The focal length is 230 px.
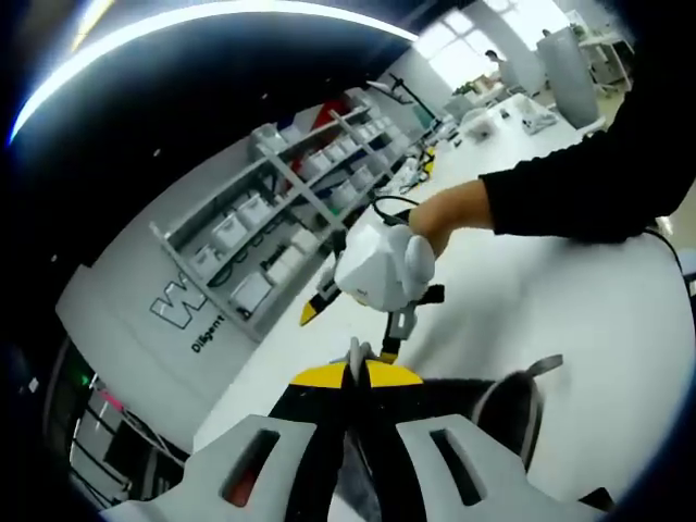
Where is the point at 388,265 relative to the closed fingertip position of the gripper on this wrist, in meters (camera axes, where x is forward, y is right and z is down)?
(0.055, 0.031, -0.046)

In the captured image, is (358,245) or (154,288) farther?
(154,288)

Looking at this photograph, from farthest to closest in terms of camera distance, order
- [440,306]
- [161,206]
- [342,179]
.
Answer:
1. [342,179]
2. [161,206]
3. [440,306]

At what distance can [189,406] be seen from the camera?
1611 millimetres

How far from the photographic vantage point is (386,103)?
4708 millimetres

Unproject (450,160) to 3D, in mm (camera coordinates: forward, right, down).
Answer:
(911, 447, -455)

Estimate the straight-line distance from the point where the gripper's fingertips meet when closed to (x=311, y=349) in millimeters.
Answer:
462

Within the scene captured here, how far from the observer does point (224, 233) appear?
1.85m

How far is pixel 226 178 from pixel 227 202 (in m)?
0.47

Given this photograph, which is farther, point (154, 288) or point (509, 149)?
point (154, 288)

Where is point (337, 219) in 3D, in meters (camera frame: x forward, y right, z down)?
(2.609, -0.167, -0.475)

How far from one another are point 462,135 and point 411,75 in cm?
482.8

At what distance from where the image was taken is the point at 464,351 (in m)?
0.24

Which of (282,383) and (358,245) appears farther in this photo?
(282,383)

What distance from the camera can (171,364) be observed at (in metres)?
1.68

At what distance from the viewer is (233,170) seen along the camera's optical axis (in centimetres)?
269.0

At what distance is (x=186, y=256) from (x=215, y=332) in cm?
90.8

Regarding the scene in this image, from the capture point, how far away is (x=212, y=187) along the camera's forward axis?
8.124 feet

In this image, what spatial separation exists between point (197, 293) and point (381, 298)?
261.1cm

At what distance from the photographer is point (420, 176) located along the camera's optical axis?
960 mm

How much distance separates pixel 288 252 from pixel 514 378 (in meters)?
2.51

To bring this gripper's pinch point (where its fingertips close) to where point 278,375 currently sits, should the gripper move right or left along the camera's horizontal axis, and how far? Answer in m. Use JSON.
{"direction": "left", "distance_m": 0.197}

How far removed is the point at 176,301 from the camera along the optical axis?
195.0cm

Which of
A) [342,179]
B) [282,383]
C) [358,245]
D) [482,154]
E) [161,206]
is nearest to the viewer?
[358,245]

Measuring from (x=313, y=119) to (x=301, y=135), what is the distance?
5.015 ft

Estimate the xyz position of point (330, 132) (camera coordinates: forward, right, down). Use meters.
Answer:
(3.325, -0.361, -2.084)

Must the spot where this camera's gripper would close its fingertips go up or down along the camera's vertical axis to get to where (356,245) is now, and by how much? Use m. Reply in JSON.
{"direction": "up", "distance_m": 0.064}
